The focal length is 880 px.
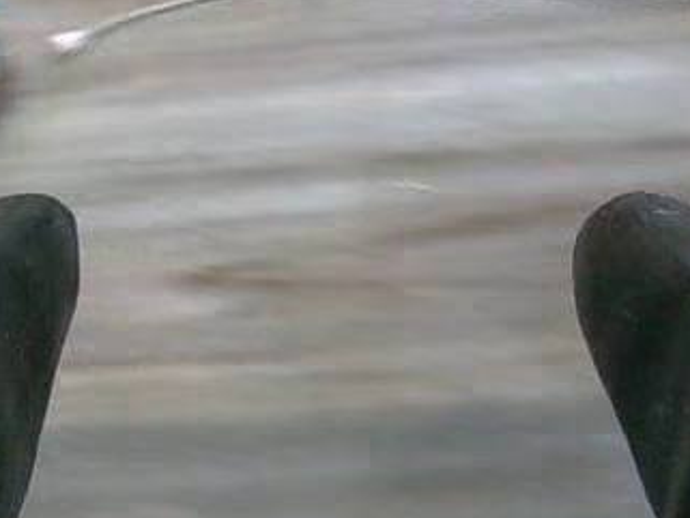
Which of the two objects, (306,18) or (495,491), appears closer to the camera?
(495,491)

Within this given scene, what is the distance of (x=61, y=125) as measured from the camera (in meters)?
0.33

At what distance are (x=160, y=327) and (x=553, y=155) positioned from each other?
0.15 metres

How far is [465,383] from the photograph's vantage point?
211 millimetres

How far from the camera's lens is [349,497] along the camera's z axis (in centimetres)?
18.4

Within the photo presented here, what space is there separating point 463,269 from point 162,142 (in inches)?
5.06

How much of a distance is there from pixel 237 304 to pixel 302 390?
0.04 metres

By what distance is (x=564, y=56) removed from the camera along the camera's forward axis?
37.9 centimetres

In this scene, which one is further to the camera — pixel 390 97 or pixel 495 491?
pixel 390 97

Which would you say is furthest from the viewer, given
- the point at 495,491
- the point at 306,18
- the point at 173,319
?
the point at 306,18

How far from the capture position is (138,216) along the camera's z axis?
0.897 feet

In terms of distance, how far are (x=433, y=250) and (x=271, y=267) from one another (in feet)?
0.16

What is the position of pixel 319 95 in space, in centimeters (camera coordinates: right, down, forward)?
(-1.1, -6.6, 34.8)

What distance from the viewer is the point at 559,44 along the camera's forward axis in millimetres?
391

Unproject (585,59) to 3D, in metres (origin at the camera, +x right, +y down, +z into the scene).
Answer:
(0.103, -0.086, 0.376)

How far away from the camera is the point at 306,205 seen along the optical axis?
0.28 m

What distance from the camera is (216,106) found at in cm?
34.1

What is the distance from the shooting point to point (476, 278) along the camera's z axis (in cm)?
24.5

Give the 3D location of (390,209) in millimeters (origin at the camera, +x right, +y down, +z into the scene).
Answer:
(14, -16, 275)

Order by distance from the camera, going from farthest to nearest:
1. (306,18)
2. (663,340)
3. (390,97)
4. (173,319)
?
(306,18)
(390,97)
(173,319)
(663,340)

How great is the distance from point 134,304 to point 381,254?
72 mm

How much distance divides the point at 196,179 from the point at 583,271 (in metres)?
0.20

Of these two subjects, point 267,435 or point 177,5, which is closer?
point 267,435
